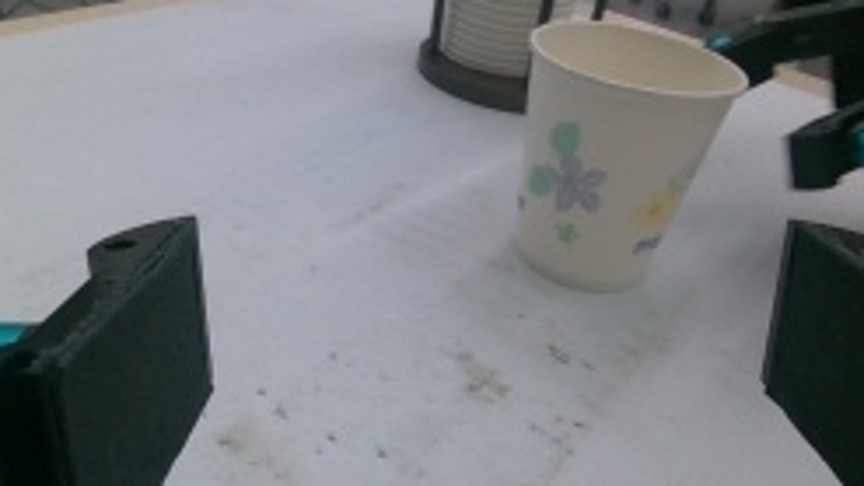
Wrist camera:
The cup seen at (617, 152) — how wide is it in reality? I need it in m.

0.059 metres

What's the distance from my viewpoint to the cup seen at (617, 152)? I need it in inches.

9.7 inches

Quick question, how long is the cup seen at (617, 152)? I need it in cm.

9.9 centimetres

